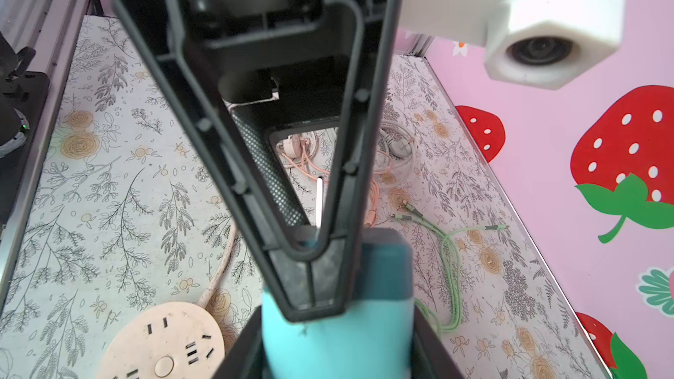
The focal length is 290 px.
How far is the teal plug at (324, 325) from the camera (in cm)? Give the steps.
Actual span ≈ 4.0 cm
Edge pixels: (262, 325), (412, 325)
Apparent span = 412 − 262 = 150 px
Depth = focal length × actual span ÷ apparent span = 290 × 4.0 ÷ 150 = 7.7 cm
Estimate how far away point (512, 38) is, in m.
0.097
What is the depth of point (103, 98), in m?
0.410
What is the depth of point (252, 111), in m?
0.127
